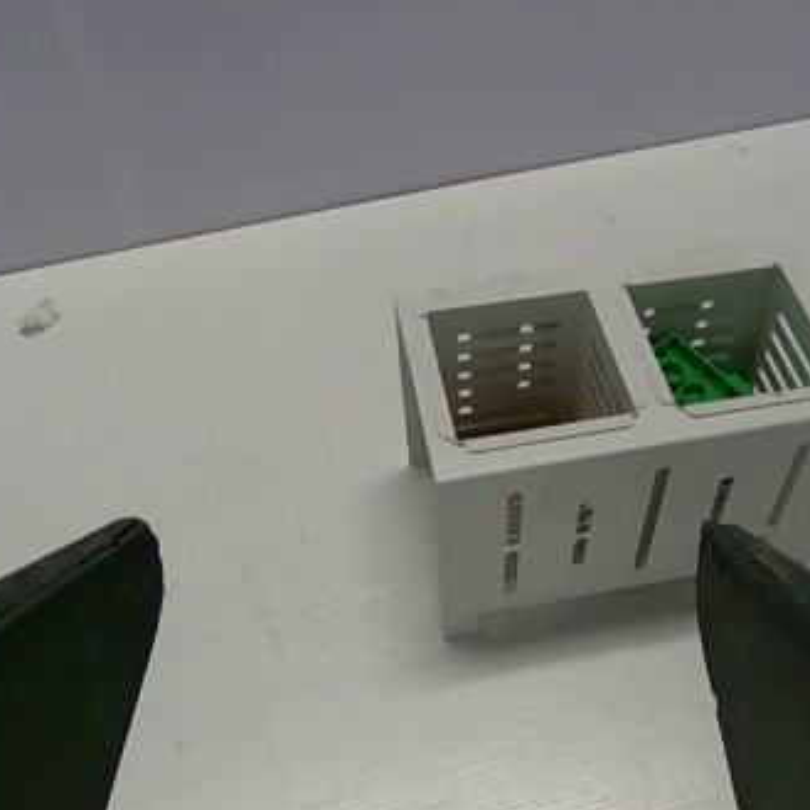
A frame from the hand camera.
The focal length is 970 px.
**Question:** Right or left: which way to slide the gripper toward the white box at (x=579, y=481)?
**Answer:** Right

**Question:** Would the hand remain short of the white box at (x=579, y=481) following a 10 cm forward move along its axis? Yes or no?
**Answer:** Yes

